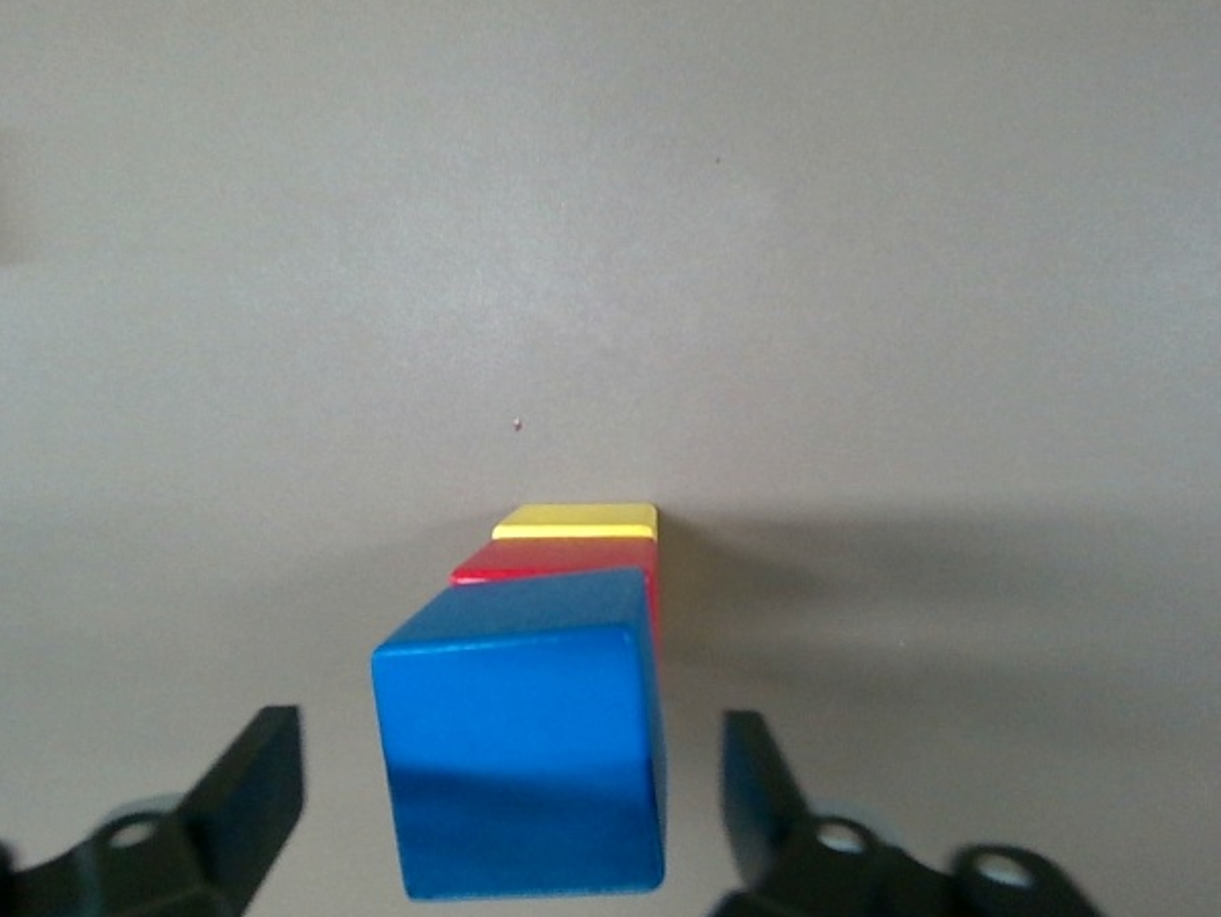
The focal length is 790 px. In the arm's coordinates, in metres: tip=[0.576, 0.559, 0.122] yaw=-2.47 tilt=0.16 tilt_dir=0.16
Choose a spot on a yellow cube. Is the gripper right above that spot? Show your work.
Yellow cube: at (572, 519)
Going straight down, the gripper lands at: (520, 738)
Gap right in the picture ≈ 0.000 m
Gap up in the picture ≈ 0.035 m
Picture right, in the arm's axes = (cos(yaw), sin(yaw)) = (cos(-2.47), sin(-2.47)) = (-0.783, -0.622)
Picture up, in the arm's axes = (-sin(yaw), cos(yaw)) = (0.622, -0.783)
Move = gap right · picture right + gap up · picture up = 0.000 · (-0.783, -0.622) + 0.035 · (0.622, -0.783) = (0.022, -0.027) m
New position = tip + move = (0.576, 0.559) + (0.022, -0.027) = (0.598, 0.532) m
Length of the move = √(0.022² + (-0.027)²) = 0.035 m
Lined up (within 0.02 m)? 0.035 ≥ 0.02, so no
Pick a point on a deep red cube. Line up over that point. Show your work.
Deep red cube: at (538, 562)
Going straight down, the gripper lands at: (520, 738)
Gap right in the picture ≈ -0.002 m
Gap up in the picture ≈ 0.032 m
Picture right, in the arm's axes = (cos(yaw), sin(yaw)) = (cos(-2.47), sin(-2.47)) = (-0.783, -0.622)
Picture up, in the arm's axes = (-sin(yaw), cos(yaw)) = (0.622, -0.783)
Move = gap right · picture right + gap up · picture up = -0.002 · (-0.783, -0.622) + 0.032 · (0.622, -0.783) = (0.021, -0.024) m
New position = tip + move = (0.576, 0.559) + (0.021, -0.024) = (0.597, 0.535) m
Length of the move = √(0.021² + (-0.024)²) = 0.032 m
Lined up before moving (within 0.02 m)? 0.032 ≥ 0.02, so no
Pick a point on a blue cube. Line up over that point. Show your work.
Blue cube: at (521, 746)
Going straight down, the gripper lands at: (520, 738)
Gap right in the picture ≈ 0.006 m
Gap up in the picture ≈ 0.011 m
Picture right, in the arm's axes = (cos(yaw), sin(yaw)) = (cos(-2.47), sin(-2.47)) = (-0.783, -0.622)
Picture up, in the arm's axes = (-sin(yaw), cos(yaw)) = (0.622, -0.783)
Move = gap right · picture right + gap up · picture up = 0.006 · (-0.783, -0.622) + 0.011 · (0.622, -0.783) = (0.002, -0.012) m
New position = tip + move = (0.576, 0.559) + (0.002, -0.012) = (0.578, 0.547) m
Length of the move = √(0.002² + (-0.012)²) = 0.012 m
Lined up before moving (within 0.02 m)? 0.012 < 0.02, so yes
